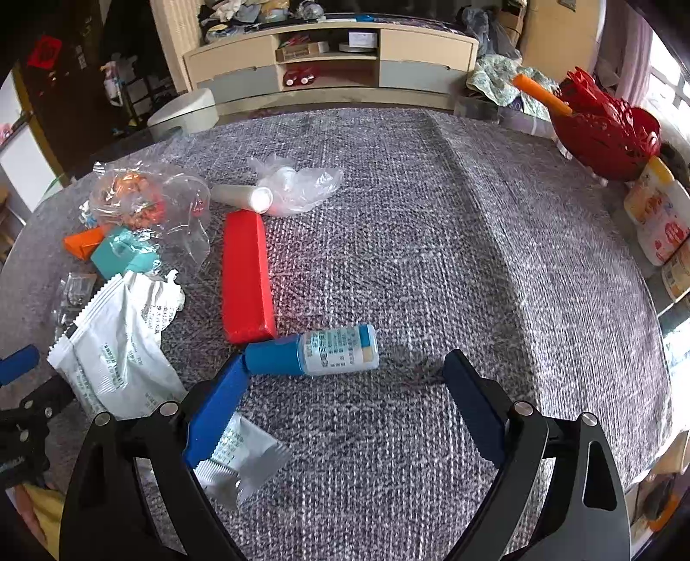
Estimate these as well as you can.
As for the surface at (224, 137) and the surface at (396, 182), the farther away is the surface at (224, 137).
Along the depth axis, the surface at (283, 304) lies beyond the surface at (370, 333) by 1.2 inches.
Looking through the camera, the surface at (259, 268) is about 4.9 inches away.
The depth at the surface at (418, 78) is 39.5 inches.
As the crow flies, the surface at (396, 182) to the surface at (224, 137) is 7.8 inches.
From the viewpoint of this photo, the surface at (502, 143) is 9.0 inches away.
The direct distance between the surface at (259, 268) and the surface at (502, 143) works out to 11.2 inches.
